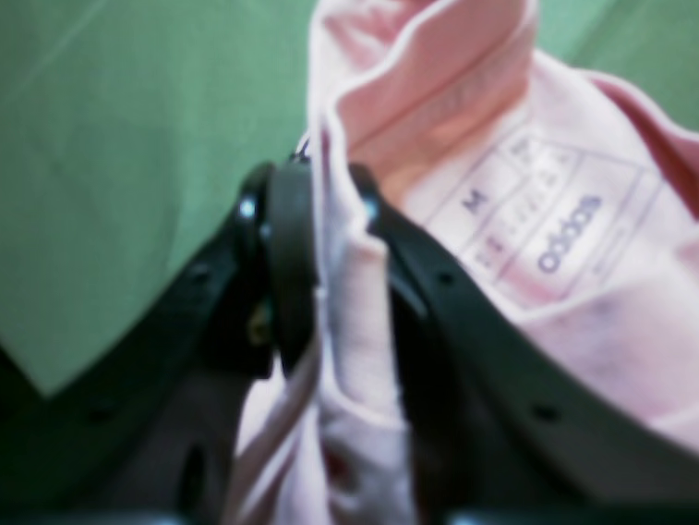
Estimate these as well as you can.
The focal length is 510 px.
What is the distance between the camera and the green table at (12, 91)? In centimeters, please. About 27.8 cm
Length of the straight line joining the green table at (12, 91) and point (16, 183)? In centimeters, please. About 6.0 cm
How much deeper does point (56, 270) sit in the image than point (290, 204)? In centimeters, please. About 14.4 cm
Checking: how far is point (16, 183) from my camera right now? In centimeters, please. About 26.1 cm
Estimate the real-world distance between point (56, 270) and point (211, 145). In centimeters, please. About 9.7 cm
Tell me the distance from the viewpoint to point (211, 145). In centimeters, please. About 24.6 cm
